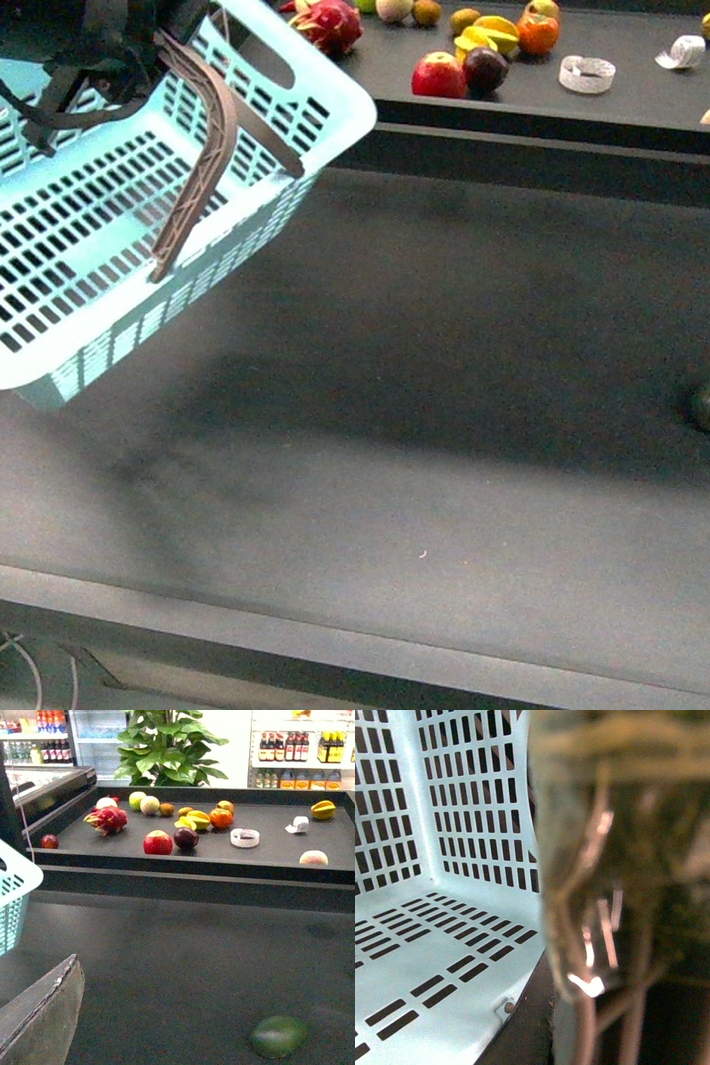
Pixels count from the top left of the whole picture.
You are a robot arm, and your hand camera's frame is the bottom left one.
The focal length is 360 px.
<question>The dark green fruit at (279, 1036) — how long is it?</question>
<answer>Approx. 8.6 cm</answer>
<question>How far is the dark green fruit at (279, 1036) from where the picture was taken?</question>
<answer>Approx. 53.0 cm</answer>
